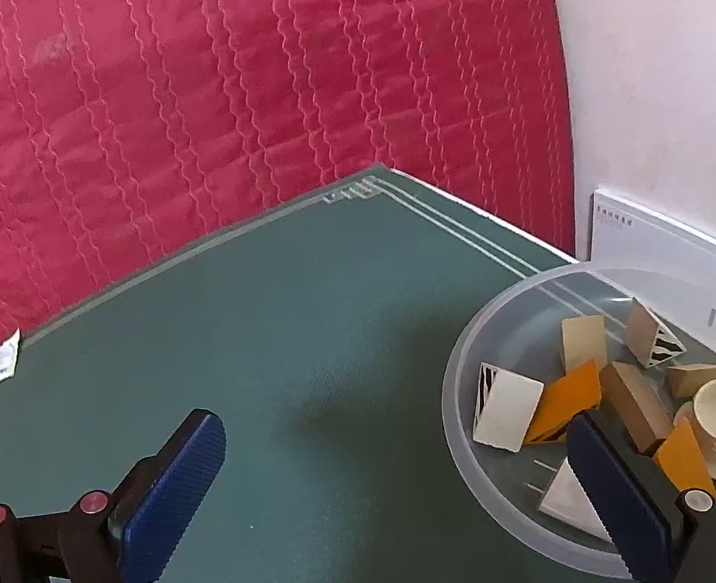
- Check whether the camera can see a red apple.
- no
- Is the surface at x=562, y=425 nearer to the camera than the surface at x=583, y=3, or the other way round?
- the surface at x=562, y=425
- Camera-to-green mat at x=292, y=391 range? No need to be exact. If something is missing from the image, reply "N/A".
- 30 centimetres
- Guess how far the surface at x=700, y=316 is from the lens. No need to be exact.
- 23 centimetres
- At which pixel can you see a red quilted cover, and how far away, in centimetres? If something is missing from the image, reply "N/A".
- x=159, y=50, 47 centimetres
